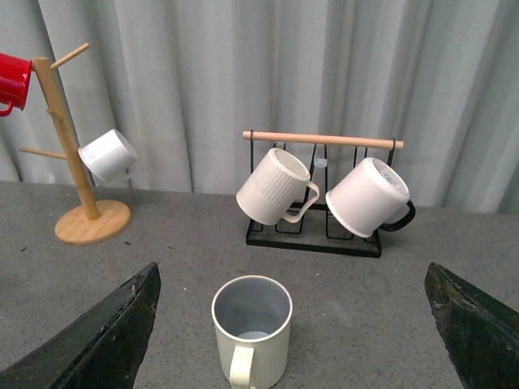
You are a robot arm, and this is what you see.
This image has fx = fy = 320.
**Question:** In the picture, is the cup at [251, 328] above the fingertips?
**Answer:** No

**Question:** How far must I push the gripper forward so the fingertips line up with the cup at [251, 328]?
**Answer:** 7.5 inches

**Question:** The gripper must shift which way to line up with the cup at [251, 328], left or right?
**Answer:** Left

